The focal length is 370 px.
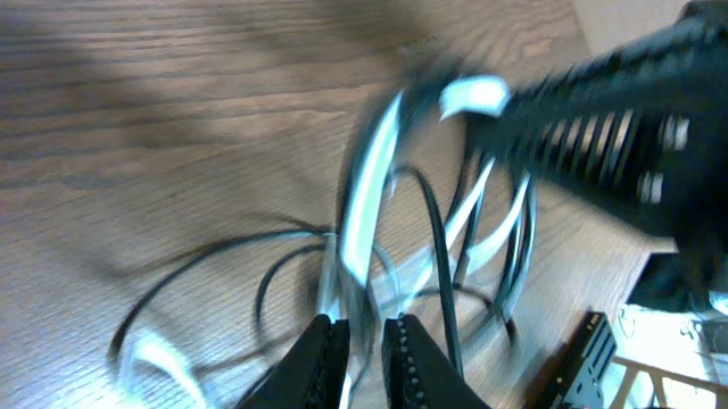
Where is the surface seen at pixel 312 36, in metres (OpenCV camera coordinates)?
(-0.048, -0.148, 0.324)

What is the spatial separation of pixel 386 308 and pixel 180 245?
0.577ft

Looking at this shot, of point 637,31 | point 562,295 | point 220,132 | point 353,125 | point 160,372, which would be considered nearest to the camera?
point 160,372

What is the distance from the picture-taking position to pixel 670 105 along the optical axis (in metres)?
0.102

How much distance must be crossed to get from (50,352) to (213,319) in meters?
0.081

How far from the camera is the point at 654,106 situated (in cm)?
10.4

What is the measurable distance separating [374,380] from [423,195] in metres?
0.177

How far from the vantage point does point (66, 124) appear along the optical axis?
20.9 cm

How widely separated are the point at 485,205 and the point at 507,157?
0.316 metres

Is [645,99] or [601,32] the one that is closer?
[645,99]

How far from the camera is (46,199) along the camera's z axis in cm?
19.8

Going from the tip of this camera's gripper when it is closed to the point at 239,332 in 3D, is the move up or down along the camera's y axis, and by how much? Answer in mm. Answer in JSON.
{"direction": "down", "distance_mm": 52}

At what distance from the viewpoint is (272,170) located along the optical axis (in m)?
0.281

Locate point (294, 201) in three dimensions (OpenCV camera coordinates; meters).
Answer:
(-0.057, -0.003, 0.287)

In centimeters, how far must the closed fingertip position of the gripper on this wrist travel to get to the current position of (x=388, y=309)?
24.0

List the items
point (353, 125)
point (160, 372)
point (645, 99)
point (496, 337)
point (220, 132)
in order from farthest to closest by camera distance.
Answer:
1. point (496, 337)
2. point (353, 125)
3. point (220, 132)
4. point (160, 372)
5. point (645, 99)

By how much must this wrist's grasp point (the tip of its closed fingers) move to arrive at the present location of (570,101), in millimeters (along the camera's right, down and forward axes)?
(66, -67, 21)

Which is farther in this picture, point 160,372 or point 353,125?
point 353,125

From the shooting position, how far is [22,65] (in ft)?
0.661

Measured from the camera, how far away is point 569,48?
66.5cm

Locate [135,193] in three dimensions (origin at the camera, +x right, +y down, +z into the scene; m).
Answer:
(-0.141, -0.007, 0.224)

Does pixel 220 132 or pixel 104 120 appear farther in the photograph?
pixel 220 132

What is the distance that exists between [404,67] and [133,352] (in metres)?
0.340

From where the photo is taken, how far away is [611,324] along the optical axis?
0.594 metres

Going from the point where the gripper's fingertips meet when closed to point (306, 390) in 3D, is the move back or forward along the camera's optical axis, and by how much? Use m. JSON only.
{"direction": "back", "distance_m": 0.033}

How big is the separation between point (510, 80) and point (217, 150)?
1.398 ft

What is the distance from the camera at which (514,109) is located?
0.127 meters
